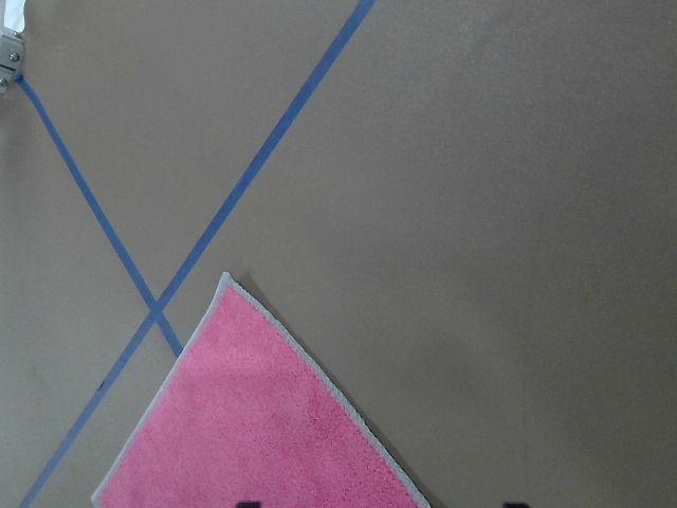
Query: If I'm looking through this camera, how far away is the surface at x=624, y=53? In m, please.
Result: 0.218 m
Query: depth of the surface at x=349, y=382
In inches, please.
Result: 11.1 in
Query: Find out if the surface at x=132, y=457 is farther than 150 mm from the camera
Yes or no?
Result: yes
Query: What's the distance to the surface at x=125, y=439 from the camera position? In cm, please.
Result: 39.3 cm
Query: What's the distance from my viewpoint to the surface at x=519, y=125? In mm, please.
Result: 241 mm
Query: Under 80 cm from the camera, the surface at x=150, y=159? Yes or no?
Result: yes
